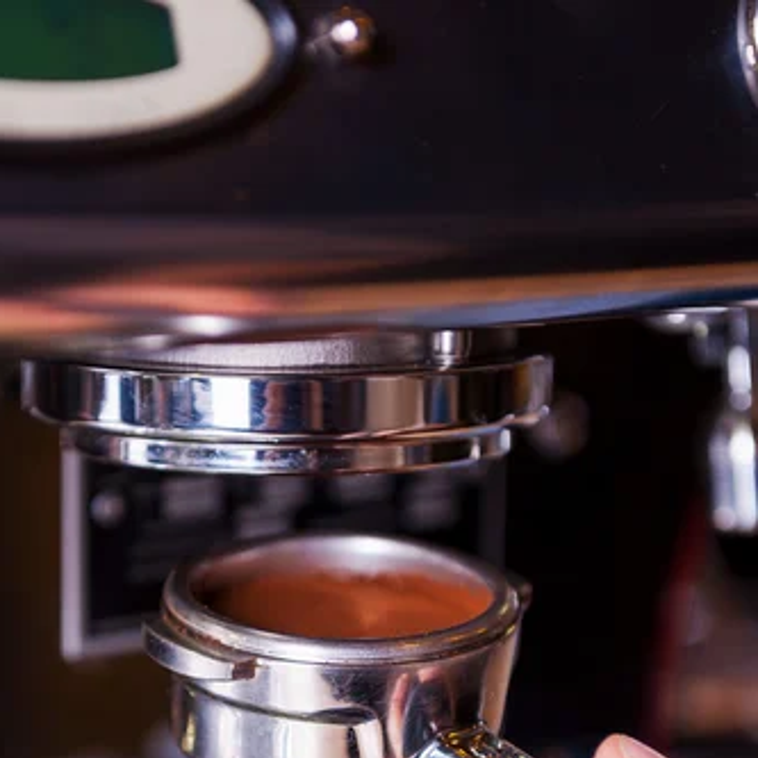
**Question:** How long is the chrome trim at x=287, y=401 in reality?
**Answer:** 0.105 m

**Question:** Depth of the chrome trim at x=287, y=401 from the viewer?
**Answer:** 0.502 m

